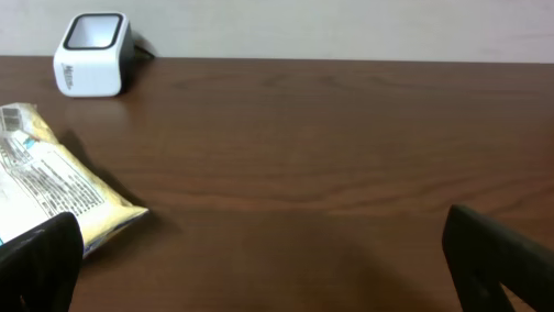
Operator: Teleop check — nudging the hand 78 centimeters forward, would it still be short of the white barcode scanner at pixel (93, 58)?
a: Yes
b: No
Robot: b
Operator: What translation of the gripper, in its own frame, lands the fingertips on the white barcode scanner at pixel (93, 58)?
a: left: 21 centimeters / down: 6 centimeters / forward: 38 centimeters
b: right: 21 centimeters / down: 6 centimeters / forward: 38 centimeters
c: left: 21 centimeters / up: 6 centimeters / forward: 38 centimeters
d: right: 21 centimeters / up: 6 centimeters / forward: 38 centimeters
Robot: a
